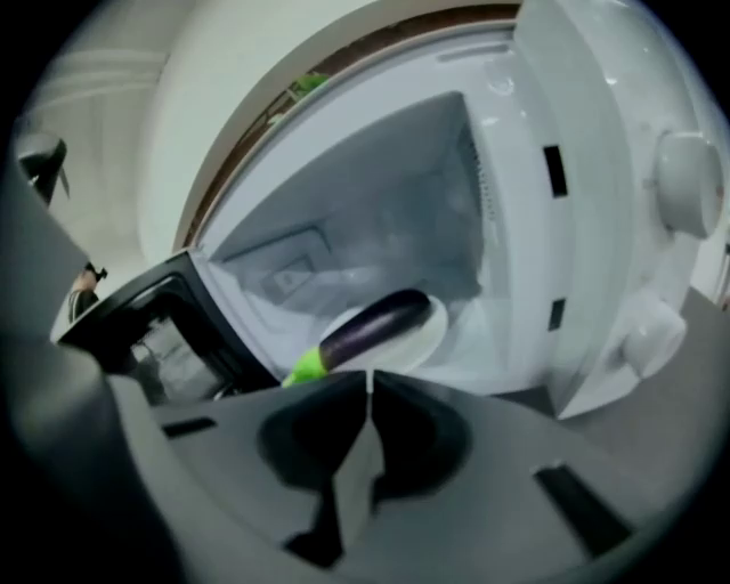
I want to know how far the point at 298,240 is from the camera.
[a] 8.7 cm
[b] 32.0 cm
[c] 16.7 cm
[b]
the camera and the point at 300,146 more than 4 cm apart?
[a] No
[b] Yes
[b]
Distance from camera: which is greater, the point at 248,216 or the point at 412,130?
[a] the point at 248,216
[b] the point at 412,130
[a]
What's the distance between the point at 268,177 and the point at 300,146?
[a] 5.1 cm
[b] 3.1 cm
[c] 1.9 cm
[b]
